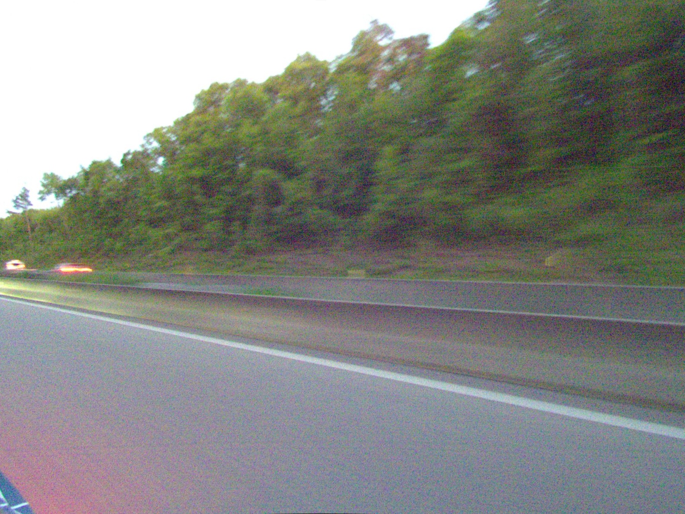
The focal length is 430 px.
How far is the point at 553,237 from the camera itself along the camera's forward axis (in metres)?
30.2

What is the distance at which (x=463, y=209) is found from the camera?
37.4 m

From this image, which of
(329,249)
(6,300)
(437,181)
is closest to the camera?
(6,300)

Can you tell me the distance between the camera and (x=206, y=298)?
380 inches

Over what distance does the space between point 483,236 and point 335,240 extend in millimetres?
14081

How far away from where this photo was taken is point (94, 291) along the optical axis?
1370cm

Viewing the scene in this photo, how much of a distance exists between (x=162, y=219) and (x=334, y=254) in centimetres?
4559

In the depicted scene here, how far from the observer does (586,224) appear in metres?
28.2

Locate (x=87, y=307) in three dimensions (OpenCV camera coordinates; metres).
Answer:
(-8.37, 1.61, 13.64)

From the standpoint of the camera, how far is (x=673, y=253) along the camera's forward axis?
2508 centimetres

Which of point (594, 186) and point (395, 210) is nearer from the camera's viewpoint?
point (594, 186)

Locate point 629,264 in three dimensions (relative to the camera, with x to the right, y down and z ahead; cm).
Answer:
(1662, 45, 2555)

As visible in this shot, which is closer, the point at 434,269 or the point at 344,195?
the point at 434,269

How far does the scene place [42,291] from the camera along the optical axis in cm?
1711

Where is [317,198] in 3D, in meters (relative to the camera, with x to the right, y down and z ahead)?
(-2.63, -6.00, 45.06)

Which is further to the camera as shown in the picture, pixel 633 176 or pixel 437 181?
pixel 437 181

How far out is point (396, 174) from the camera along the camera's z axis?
37.7m

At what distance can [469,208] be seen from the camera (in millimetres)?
39865

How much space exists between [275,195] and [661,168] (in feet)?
121

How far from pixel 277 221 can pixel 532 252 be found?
28.1 meters

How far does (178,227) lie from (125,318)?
5891cm

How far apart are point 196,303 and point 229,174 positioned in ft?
168

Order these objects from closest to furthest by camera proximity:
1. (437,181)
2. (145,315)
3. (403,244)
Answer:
(145,315), (437,181), (403,244)
